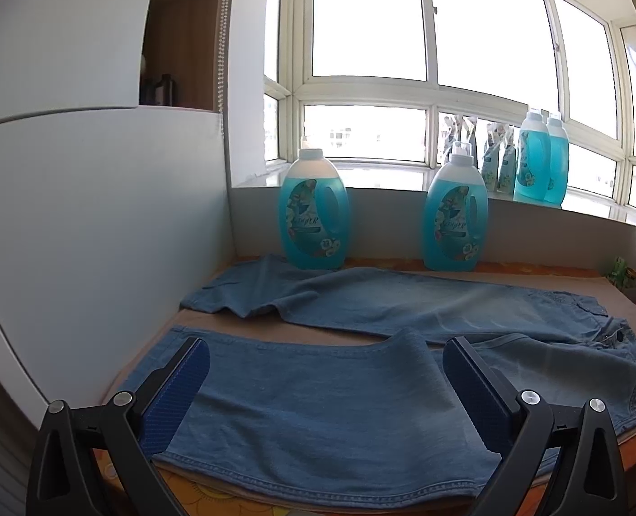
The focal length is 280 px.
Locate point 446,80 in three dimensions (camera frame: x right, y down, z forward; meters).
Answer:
(0.628, -0.883, 1.068)

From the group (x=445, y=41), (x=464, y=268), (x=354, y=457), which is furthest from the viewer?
(x=445, y=41)

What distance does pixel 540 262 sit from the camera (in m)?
0.645

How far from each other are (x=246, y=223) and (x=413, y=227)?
1.430 ft

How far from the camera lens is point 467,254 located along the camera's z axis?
603mm

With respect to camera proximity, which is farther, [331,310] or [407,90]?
[407,90]

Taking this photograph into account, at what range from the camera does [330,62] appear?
1101mm

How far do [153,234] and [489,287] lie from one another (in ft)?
2.295

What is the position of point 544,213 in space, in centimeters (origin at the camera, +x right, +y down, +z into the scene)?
(64.1, -12.9, 59.3)

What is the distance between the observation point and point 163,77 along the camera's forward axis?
1.679 feet

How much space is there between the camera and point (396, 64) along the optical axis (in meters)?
1.063

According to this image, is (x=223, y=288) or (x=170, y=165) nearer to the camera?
(x=170, y=165)

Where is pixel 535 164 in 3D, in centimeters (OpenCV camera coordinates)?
(66.4, -29.1, 62.5)

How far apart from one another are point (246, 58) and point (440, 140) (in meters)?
0.989

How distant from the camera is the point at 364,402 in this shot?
0.301 m

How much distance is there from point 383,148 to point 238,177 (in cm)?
83.9

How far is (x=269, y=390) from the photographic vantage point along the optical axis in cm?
32.4

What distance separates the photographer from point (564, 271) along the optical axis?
2.032 feet

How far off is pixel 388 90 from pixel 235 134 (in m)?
0.858

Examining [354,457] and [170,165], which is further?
[170,165]

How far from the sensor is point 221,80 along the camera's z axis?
0.523 meters

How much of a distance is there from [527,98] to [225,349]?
1.785 m

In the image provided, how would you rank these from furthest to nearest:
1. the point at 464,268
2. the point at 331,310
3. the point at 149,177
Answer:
the point at 464,268, the point at 331,310, the point at 149,177
